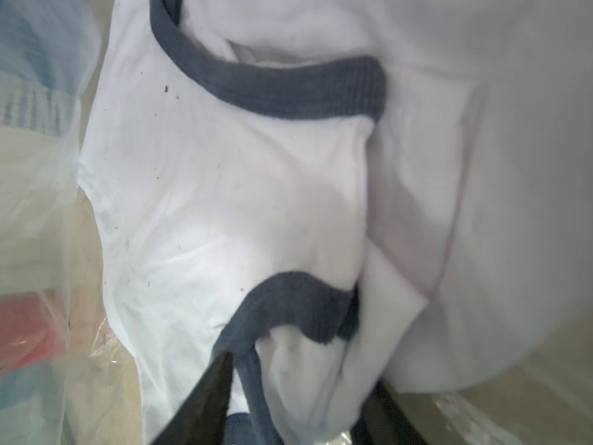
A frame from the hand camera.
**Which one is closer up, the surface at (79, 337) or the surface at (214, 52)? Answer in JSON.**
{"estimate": "surface at (214, 52)"}

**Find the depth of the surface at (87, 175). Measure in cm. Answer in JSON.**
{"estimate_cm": 25.7}

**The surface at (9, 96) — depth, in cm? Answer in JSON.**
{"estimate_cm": 35.2}

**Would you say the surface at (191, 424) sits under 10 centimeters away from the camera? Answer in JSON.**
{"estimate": true}

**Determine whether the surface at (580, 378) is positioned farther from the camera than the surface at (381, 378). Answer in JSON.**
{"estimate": false}

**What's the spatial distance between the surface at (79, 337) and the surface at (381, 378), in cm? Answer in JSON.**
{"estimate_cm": 36.3}

